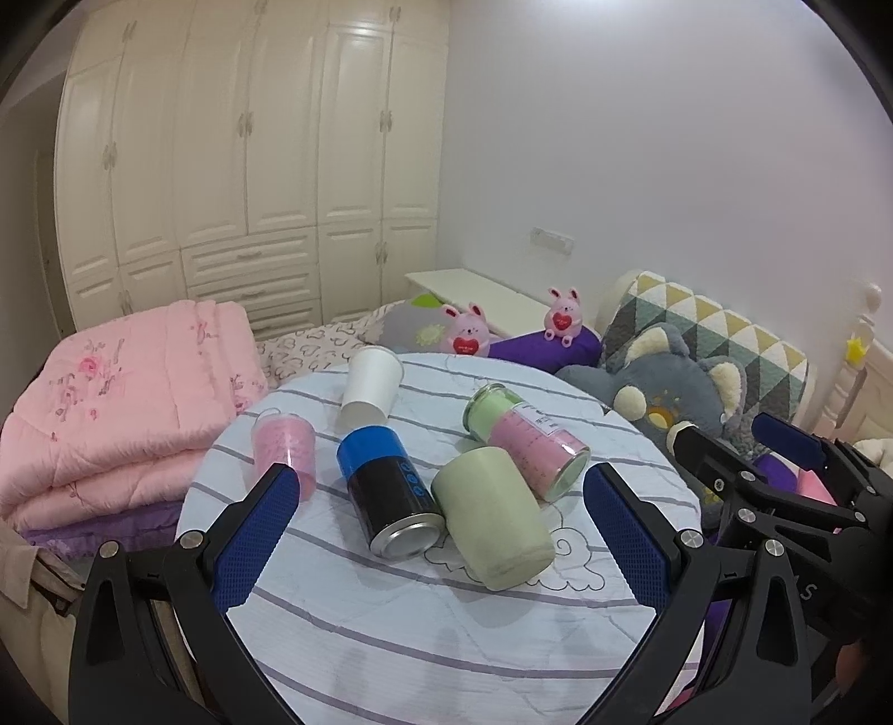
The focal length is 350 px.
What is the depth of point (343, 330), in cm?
155.8
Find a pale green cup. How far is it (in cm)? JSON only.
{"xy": [491, 525], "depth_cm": 22.8}
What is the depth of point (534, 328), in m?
1.298
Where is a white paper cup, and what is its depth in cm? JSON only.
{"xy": [370, 385], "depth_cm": 37.6}
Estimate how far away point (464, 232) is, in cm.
187.6
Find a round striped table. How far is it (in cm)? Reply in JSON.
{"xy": [447, 625], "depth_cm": 20.2}
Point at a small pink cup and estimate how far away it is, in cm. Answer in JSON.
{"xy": [283, 455], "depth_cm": 27.6}
